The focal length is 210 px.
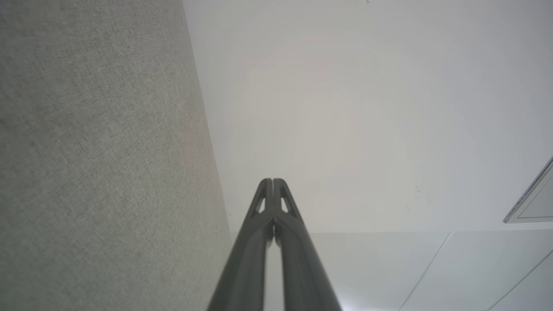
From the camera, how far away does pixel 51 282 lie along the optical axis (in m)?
0.120

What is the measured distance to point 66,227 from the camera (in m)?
0.132

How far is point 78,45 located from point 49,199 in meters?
0.107

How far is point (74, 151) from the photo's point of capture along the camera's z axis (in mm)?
139

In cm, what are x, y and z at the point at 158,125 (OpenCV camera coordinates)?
(-12.9, -2.6, 23.5)

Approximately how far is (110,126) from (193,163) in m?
0.157

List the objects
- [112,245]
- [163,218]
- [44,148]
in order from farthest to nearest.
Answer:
[163,218], [112,245], [44,148]

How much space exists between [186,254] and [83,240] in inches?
6.60

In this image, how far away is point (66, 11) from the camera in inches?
5.23

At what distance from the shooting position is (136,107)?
20.0 centimetres

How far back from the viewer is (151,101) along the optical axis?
0.224 m

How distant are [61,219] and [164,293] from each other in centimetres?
15.5

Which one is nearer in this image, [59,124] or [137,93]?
[59,124]

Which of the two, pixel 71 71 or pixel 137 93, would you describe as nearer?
pixel 71 71

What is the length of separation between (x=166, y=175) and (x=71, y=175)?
4.28 inches

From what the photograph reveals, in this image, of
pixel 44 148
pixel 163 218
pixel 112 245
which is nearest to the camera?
pixel 44 148

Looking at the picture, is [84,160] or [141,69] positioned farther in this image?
[141,69]

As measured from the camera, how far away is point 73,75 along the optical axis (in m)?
0.139

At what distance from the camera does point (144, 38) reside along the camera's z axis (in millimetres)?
217

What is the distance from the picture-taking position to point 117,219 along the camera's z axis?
172 mm

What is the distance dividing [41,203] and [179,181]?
0.158m

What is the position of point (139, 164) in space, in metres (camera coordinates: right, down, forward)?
(-0.130, 0.015, 0.201)

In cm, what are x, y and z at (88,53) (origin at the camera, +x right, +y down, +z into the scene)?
(-13.8, -7.1, 15.0)
